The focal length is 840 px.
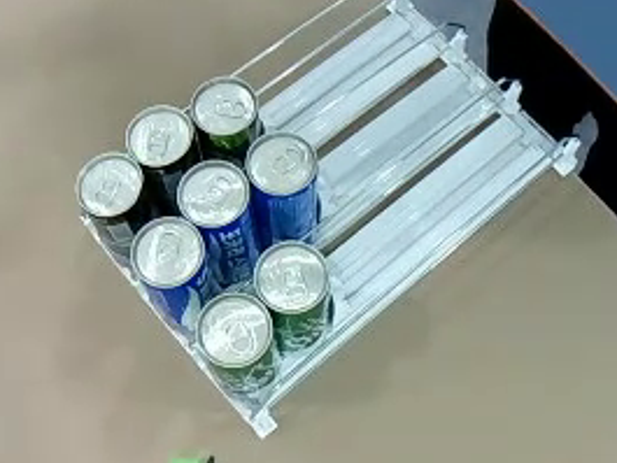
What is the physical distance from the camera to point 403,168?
0.746 metres

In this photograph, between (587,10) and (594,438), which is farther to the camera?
(594,438)

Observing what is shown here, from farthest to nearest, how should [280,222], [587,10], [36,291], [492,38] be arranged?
1. [492,38]
2. [36,291]
3. [280,222]
4. [587,10]

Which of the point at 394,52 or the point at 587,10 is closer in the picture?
the point at 587,10

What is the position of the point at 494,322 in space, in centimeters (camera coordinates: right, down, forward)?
(15.8, 7.7, 69.7)

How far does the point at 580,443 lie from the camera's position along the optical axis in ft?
2.150

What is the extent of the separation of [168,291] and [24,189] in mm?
258

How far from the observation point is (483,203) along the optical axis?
73.2 cm

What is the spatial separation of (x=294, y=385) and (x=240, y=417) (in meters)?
0.052

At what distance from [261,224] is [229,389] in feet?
0.437

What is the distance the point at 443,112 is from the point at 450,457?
315mm

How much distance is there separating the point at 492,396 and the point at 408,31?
1.186 feet

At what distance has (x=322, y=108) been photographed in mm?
771

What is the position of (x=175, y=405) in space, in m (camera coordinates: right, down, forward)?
(-0.112, 0.143, 0.678)

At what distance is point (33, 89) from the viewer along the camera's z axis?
2.598 feet

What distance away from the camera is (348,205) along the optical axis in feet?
2.409

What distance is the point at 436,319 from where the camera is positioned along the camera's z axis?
699 mm

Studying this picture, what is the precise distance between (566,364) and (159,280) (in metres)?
0.350

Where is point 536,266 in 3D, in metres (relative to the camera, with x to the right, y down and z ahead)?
(0.199, 0.031, 0.714)

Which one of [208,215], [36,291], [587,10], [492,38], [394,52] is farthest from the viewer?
[492,38]

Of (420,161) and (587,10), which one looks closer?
(587,10)

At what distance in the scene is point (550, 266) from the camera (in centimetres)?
71.4

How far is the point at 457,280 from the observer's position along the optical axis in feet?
2.333
